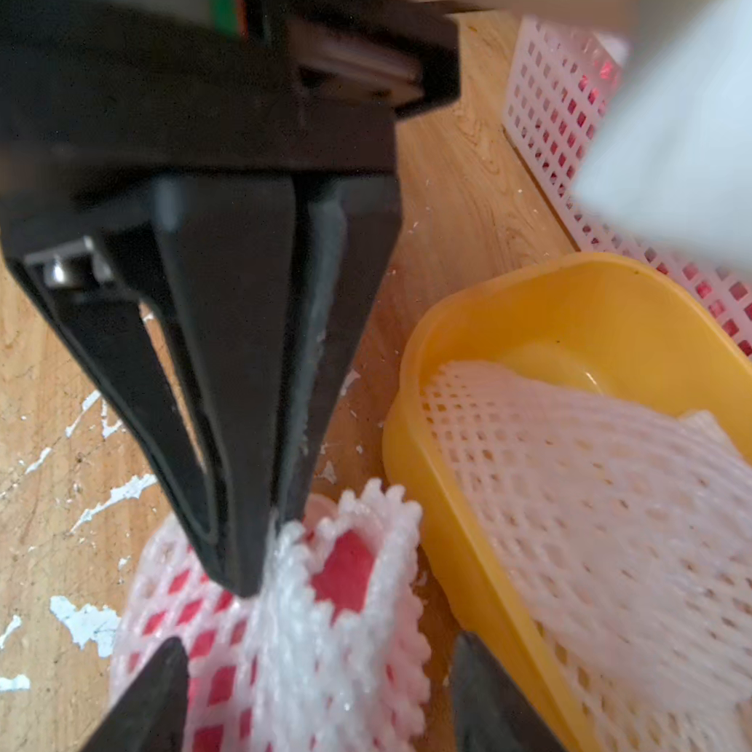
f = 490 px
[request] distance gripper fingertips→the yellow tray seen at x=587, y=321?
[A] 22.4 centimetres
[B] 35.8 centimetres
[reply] A
